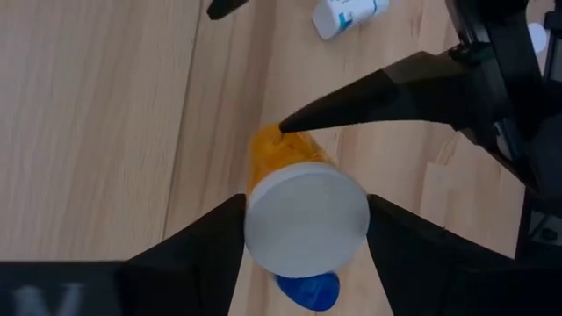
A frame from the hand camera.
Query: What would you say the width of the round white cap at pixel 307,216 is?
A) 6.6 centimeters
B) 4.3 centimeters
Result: B
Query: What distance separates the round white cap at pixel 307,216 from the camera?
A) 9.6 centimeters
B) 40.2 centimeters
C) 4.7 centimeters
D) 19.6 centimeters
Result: A
